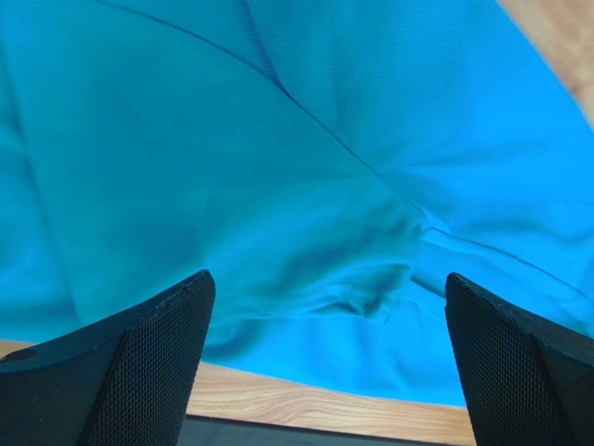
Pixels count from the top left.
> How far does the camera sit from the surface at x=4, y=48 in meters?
0.123 meters
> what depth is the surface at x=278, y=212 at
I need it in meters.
0.183 meters
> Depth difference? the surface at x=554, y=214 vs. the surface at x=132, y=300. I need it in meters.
0.070 meters
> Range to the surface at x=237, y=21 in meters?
0.139 meters
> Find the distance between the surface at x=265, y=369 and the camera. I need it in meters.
0.238 meters
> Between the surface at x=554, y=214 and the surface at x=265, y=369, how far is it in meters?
0.211 meters
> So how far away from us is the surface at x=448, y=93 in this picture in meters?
0.179 meters
